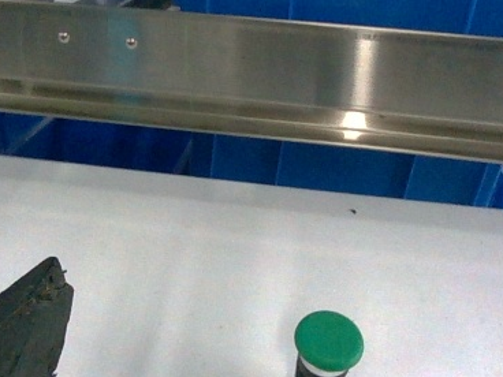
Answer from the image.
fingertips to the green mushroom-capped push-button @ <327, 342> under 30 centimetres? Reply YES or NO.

YES

